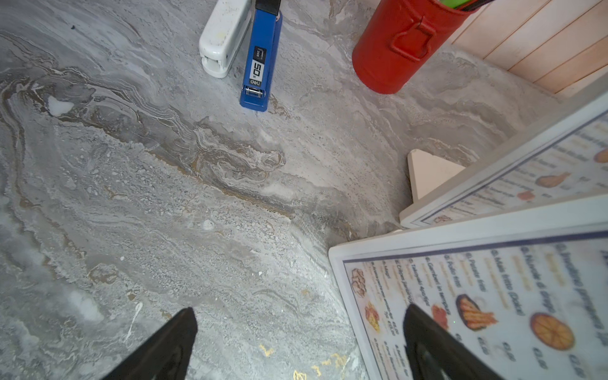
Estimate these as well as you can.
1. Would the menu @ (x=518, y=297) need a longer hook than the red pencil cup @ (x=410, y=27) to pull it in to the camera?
no
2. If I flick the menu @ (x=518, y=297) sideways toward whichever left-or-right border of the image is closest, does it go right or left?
right
